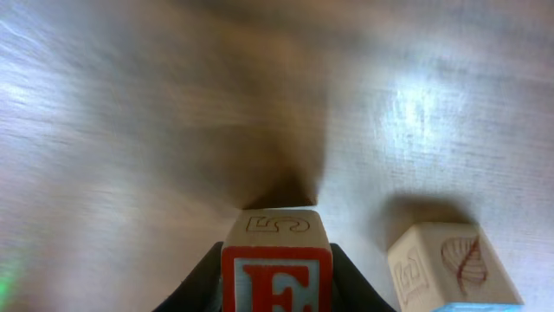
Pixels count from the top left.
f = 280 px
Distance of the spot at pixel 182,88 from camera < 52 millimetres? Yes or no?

no

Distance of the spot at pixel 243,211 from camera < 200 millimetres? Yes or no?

yes

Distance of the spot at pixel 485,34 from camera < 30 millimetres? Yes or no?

no

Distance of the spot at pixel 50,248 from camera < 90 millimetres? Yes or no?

no

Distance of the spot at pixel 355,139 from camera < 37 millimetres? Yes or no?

no

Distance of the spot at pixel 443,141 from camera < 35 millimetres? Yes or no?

no

